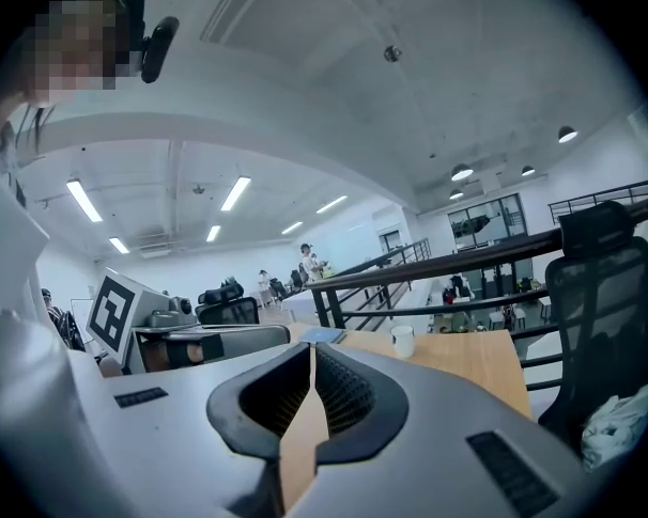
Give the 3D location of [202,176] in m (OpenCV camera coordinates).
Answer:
(-2.475, -1.714, 2.646)

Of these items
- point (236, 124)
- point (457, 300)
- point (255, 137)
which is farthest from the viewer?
point (457, 300)

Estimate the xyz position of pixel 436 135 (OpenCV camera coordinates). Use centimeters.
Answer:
(241.5, -264.1, 258.0)

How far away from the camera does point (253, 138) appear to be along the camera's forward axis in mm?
1008

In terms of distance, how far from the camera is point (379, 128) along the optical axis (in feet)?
7.797

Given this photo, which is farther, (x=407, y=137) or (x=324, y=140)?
(x=407, y=137)

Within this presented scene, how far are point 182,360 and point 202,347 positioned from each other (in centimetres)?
2.4

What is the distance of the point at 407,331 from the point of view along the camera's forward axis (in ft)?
1.524

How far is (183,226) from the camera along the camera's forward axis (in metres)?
4.019

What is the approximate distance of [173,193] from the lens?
2526mm

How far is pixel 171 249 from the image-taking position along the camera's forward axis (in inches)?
157.94

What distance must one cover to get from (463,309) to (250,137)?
1.670m

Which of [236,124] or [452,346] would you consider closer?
[452,346]

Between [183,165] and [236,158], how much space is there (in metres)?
1.015

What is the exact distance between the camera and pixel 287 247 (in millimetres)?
6103

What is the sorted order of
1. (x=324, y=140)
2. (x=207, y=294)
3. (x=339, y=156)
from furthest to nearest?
(x=339, y=156) → (x=324, y=140) → (x=207, y=294)

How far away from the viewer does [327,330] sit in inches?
32.37

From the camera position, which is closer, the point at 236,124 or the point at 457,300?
the point at 236,124

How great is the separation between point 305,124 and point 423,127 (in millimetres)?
2632

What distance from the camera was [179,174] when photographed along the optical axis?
212.9 centimetres

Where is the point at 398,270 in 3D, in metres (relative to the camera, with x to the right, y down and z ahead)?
(0.352, 0.055, 0.732)

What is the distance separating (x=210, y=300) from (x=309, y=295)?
1.238 m

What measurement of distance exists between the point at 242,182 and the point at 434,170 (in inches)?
201.19
